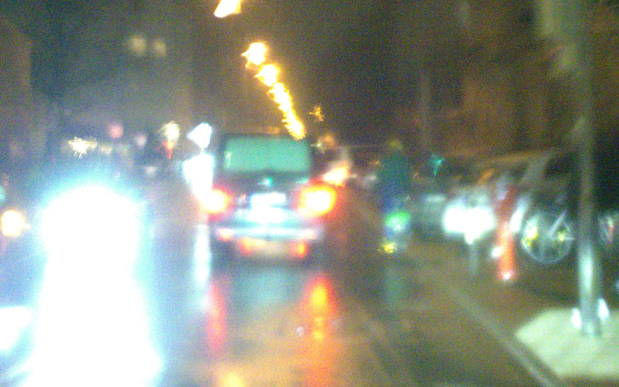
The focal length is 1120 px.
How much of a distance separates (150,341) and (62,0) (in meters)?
67.6

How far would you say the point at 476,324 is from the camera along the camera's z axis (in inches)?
368

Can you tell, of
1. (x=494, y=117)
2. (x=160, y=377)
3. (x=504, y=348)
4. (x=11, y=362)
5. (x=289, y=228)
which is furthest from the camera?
(x=494, y=117)

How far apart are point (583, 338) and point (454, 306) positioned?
2037 millimetres

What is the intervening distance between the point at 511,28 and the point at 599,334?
34371 mm

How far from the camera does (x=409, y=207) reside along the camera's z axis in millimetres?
16440

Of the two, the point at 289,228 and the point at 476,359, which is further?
the point at 289,228

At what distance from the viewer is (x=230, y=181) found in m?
16.5

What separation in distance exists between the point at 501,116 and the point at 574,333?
4006cm

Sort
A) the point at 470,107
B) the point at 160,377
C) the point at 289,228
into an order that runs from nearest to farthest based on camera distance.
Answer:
1. the point at 160,377
2. the point at 289,228
3. the point at 470,107

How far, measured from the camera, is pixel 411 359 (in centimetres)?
793

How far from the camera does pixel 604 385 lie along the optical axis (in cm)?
722

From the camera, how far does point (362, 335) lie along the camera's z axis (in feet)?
29.0

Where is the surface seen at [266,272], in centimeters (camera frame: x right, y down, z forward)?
(-63, 117, 1657)

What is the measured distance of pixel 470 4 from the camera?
59.2 metres

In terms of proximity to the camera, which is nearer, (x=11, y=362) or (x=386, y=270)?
(x=11, y=362)

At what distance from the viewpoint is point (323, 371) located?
7594 mm

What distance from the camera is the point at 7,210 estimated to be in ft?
28.8

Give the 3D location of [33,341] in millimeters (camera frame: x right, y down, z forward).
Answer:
(-2090, 1111, 8450)

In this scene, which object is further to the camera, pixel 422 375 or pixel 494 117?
pixel 494 117

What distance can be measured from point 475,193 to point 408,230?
3.09m

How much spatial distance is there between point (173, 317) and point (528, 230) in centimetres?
634

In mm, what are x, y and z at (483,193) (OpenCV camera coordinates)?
(2580, -4, 16520)
